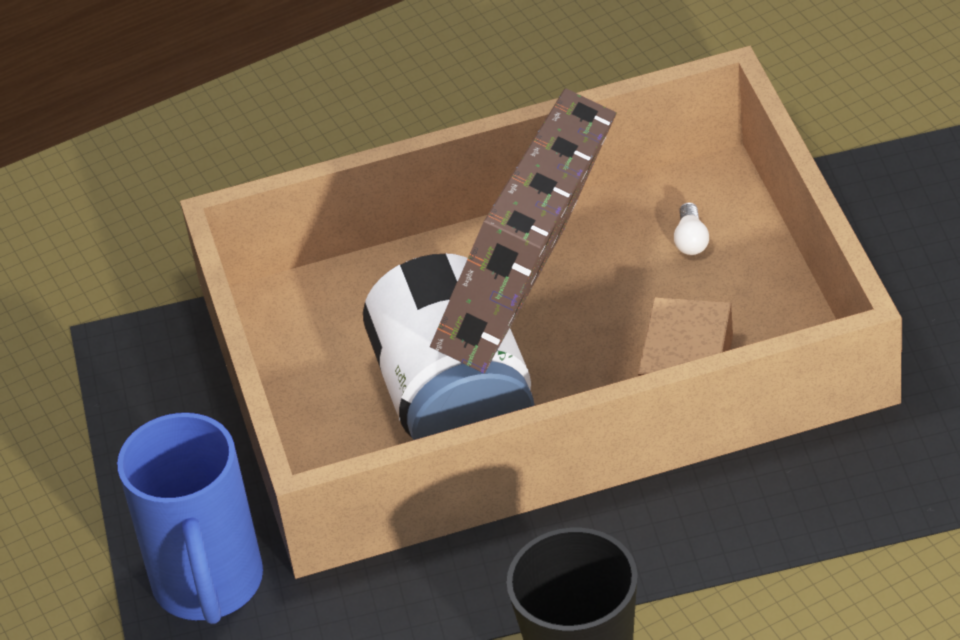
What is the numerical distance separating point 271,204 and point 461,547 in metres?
0.27

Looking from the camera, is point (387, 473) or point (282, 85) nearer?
point (387, 473)

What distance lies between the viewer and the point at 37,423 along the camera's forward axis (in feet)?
6.21

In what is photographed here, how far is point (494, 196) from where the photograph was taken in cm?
196.8

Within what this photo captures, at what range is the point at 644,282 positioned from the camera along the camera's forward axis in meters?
1.92

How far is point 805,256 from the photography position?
1916 millimetres

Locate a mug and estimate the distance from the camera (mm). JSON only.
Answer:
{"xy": [198, 528], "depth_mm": 1700}

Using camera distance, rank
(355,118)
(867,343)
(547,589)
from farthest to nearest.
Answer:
(355,118)
(867,343)
(547,589)

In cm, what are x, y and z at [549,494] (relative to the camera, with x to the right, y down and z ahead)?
(4.1, 10.3, 179.9)

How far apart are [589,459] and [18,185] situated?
19.22 inches

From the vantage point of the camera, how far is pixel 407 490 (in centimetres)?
176.1

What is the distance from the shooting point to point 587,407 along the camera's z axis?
1.76m

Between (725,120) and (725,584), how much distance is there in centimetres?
36.3

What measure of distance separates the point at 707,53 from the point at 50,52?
1.19 meters

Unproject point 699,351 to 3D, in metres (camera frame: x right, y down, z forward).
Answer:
(0.133, 0.019, 1.834)

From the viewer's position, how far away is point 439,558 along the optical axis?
178.6 centimetres

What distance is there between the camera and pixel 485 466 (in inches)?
69.52

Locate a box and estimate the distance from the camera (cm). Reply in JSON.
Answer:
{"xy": [522, 230], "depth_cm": 172.2}

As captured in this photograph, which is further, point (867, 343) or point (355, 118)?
point (355, 118)
